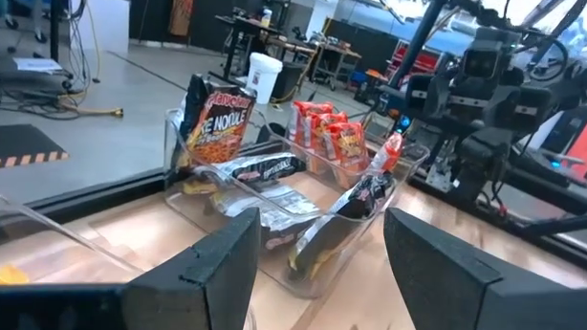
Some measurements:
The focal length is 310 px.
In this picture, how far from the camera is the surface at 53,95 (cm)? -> 246 centimetres
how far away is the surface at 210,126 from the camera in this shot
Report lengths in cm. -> 38 centimetres
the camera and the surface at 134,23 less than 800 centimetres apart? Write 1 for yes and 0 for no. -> 1
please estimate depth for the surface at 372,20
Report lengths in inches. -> 197 inches
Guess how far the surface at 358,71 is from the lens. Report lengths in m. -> 5.29 metres
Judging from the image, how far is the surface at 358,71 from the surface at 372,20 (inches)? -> 32 inches
